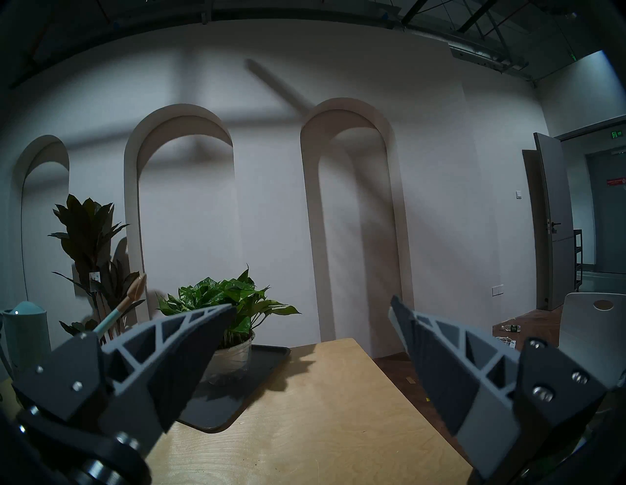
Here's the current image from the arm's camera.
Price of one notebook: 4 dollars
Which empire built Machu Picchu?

The Inca Empire built Machu Picchu.

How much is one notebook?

4 dollars

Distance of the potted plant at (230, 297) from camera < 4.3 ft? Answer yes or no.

yes

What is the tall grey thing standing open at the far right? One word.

Door

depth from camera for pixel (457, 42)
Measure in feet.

around 7.1 ft

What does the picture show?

A robot gripper's two fingers reach over a wooden table with a leafy potted plant and a dark tray, in front of a white wall with arched niches.

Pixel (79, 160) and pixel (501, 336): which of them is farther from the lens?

pixel (501, 336)

